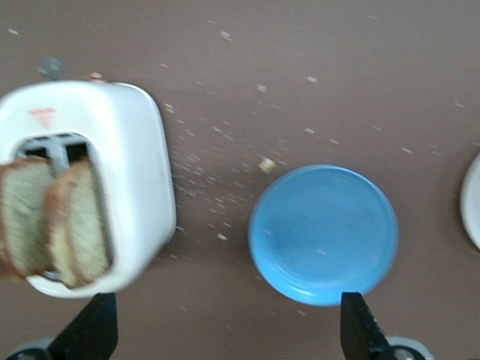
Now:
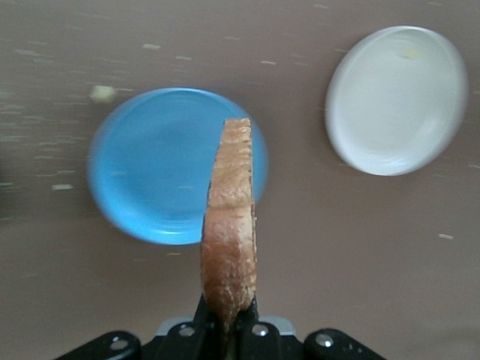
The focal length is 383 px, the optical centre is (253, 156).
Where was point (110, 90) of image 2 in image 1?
[271, 163]
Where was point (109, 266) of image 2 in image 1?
[246, 312]
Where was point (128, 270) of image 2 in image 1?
[260, 320]
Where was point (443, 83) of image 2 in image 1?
out of view
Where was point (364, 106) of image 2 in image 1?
out of view
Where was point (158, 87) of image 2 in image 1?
[310, 163]
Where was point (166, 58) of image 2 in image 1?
[320, 141]
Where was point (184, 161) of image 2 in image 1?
[323, 229]
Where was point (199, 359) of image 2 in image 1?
on the gripper
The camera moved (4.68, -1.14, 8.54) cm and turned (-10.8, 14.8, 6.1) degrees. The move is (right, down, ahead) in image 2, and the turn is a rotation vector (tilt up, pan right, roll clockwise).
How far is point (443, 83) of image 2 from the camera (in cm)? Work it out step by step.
In image 1: out of view, so can't triangulate
Depth by eye ≈ 51.6 cm
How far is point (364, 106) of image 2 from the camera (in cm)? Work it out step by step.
In image 1: out of view, so can't triangulate
Depth by eye ≈ 50.0 cm
